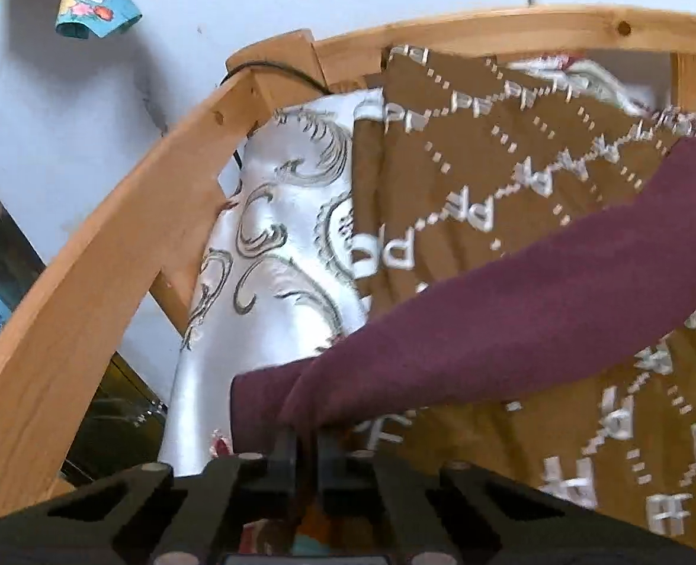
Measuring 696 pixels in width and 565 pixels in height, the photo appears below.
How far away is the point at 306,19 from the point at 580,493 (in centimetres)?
57.2

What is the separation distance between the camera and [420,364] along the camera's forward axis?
0.181 meters

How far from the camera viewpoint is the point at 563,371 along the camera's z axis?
199mm

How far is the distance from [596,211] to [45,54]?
0.765 m

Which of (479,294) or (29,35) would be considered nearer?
(479,294)

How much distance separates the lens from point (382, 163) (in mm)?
272

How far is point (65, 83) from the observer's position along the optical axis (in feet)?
1.804

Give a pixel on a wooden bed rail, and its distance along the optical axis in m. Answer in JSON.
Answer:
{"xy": [64, 303], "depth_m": 0.172}

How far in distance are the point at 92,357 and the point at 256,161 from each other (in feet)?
0.770

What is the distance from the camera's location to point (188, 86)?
22.26 inches

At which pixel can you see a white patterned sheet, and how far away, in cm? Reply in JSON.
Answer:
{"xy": [278, 250], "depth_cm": 27.2}

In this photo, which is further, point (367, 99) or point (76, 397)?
point (367, 99)

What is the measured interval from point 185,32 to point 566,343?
591 millimetres

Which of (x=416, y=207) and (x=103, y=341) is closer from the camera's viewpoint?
(x=103, y=341)

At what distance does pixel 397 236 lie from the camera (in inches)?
9.24

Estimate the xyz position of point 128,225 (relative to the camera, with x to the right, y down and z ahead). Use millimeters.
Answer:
(-125, -36, 230)

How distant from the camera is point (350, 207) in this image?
285mm

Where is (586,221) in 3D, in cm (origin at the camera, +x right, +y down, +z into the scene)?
(16.6, -4.6, 27.3)

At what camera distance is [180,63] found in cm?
54.1
